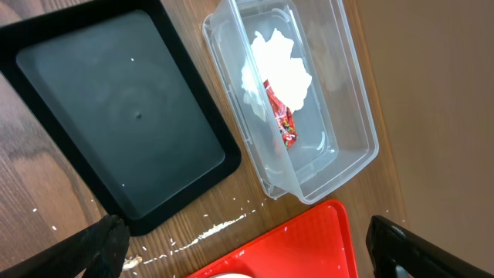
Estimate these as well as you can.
L/R offset from the fingertips to the red tray at (304, 249) ... Right: 4.4 inches.
Cam view up-or-down from the tool axis for the red tray at (304, 249) ... Down.
the black tray at (106, 83) offset left or right of the gripper ... Left: 7.2 inches.
